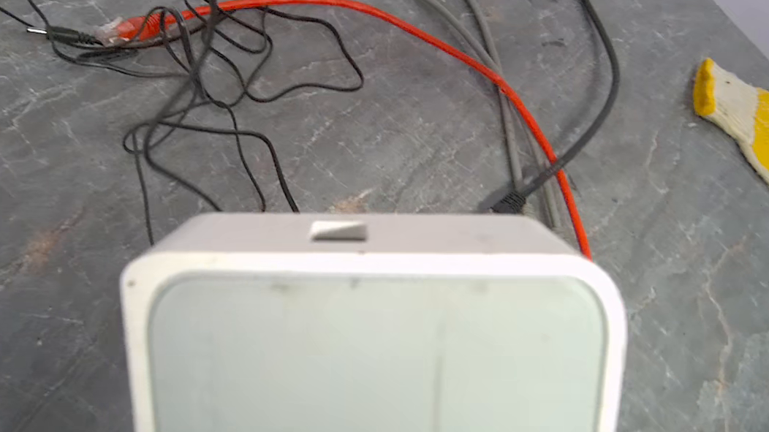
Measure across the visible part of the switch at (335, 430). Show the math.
Real span ~ 7.0 cm
Opposite edges: (134, 430), (615, 430)
Apparent span = 615 - 134 = 481 px
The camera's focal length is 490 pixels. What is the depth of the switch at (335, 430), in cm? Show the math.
Distance from the camera = focal length * real span / apparent span = 490 * 7.0 / 481 = 7.1 cm
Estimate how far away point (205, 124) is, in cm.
31.1
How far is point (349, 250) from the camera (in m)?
0.07
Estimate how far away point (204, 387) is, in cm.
7.0
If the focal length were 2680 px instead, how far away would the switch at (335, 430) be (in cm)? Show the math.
Distance from the camera = focal length * real span / apparent span = 2680 * 7.0 / 481 = 39.0 cm
